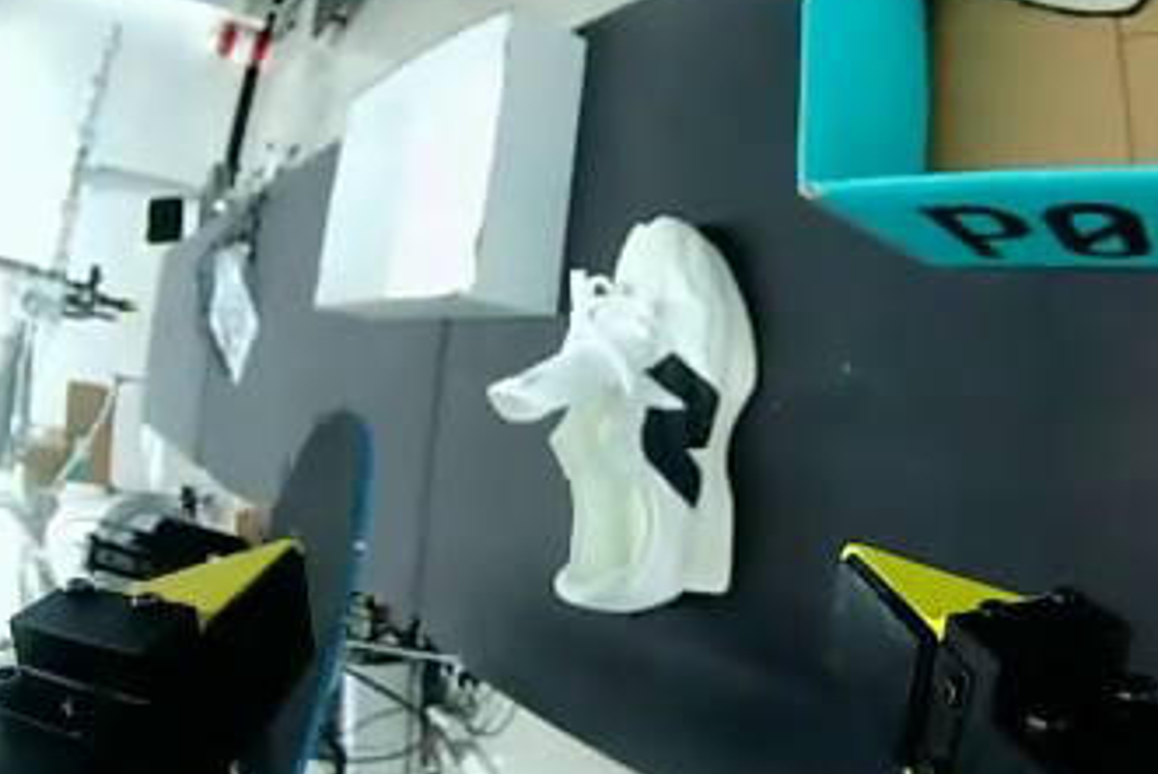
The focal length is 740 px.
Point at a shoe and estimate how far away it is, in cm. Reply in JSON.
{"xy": [631, 411], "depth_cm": 48.4}
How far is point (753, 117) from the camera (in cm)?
56.3
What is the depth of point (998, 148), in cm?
40.0
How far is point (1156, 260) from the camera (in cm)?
30.9
